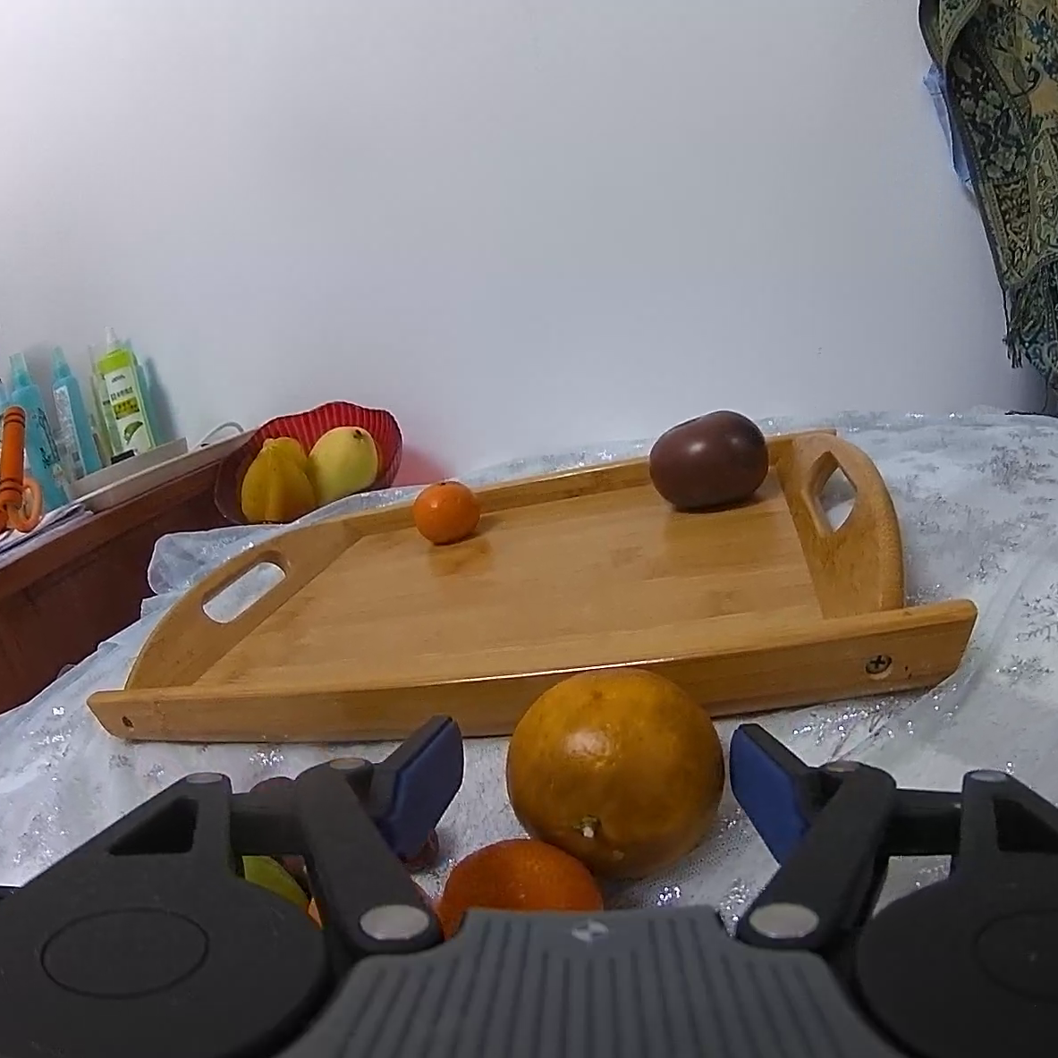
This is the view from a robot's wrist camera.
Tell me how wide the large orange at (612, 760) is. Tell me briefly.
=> About 52 mm across.
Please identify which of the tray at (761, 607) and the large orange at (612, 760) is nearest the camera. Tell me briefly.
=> the large orange
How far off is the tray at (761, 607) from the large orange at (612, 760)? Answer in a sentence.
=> My estimate is 123 mm.
